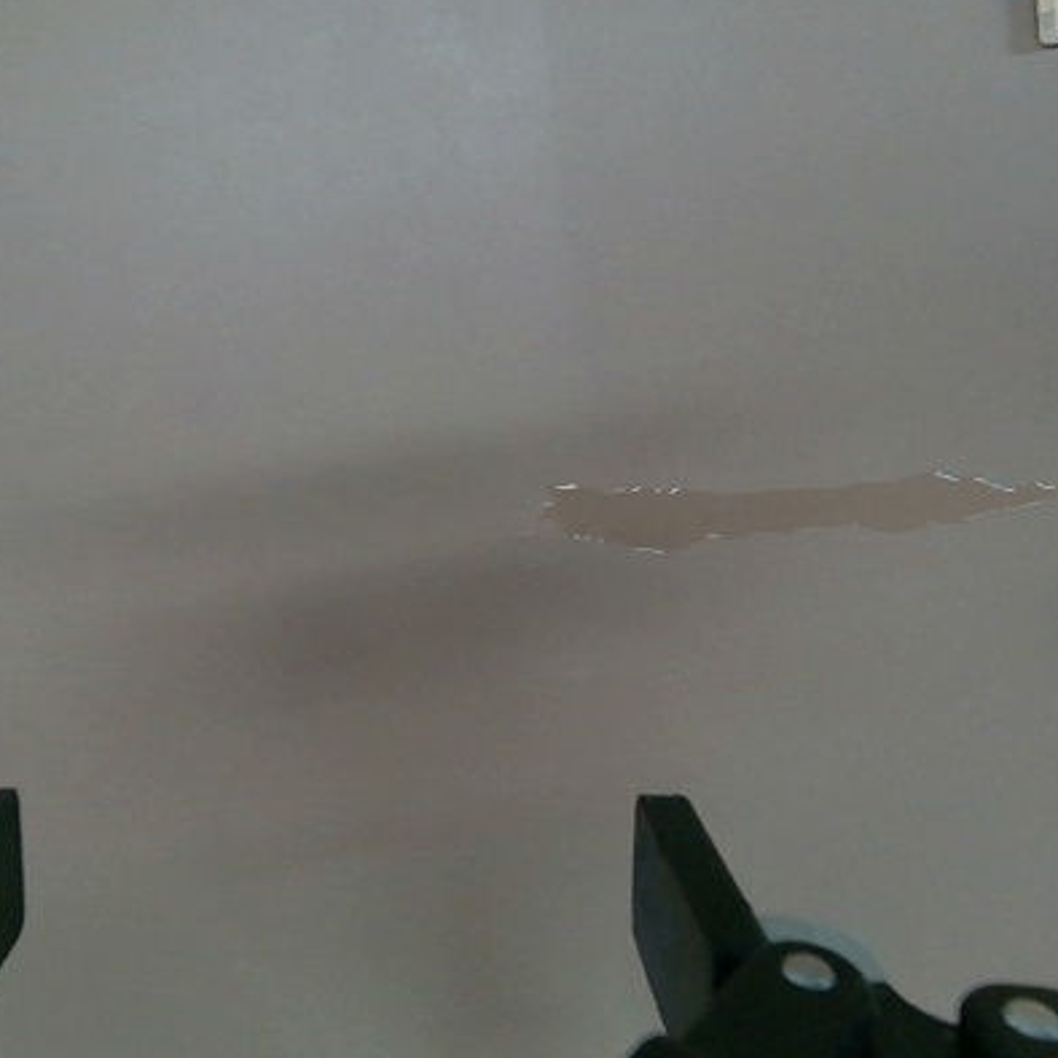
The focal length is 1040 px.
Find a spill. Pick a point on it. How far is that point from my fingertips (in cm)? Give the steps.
Where the fingertips would meet: pixel (332, 818), depth ≈ 16.4 cm
Spill: pixel (643, 519), depth ≈ 57.6 cm
Ahead = object depth − fingertip depth = 57.6 − 16.4 = 41.2 cm
Right of the fingertips ≈ 14.6 cm
Down from the fingertips ≈ -1.0 cm
Distance = √(ahead² + right² + down²) = √(41.2² + 14.6² + (-1.0)²) = 43.7 cm
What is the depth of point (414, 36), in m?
0.531
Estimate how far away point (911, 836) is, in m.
0.609
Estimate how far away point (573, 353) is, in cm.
56.0
